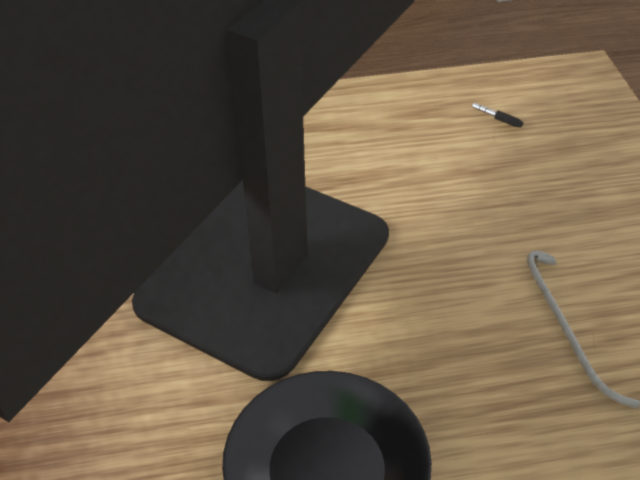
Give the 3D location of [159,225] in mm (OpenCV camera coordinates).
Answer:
(-115, -10, 601)

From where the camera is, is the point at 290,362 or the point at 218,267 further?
the point at 218,267

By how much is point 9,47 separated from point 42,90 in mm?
35

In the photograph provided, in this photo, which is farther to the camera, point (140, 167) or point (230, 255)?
point (230, 255)

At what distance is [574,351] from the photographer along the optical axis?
2.392 feet

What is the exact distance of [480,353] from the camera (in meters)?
0.733

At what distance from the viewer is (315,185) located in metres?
0.881

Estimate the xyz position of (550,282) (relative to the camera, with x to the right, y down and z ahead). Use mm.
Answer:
(216, 40, 787)

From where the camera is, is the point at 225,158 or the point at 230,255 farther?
the point at 230,255

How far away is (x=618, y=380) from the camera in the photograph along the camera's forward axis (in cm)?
71.3

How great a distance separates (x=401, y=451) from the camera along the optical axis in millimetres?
657

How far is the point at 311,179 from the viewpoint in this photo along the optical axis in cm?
88.8

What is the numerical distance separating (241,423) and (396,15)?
1.415 ft

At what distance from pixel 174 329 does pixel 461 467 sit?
0.892 feet

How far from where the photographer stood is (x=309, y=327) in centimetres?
74.2

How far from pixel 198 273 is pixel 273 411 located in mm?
169

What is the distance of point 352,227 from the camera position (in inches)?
32.48
